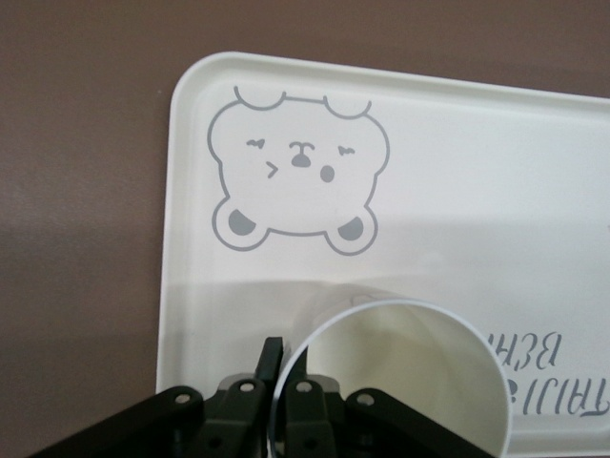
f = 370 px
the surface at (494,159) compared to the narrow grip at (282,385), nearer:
narrow grip at (282,385)
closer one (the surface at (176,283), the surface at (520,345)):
surface at (176,283)
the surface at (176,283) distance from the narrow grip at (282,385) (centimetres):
9.9
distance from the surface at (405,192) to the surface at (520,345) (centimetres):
12.3
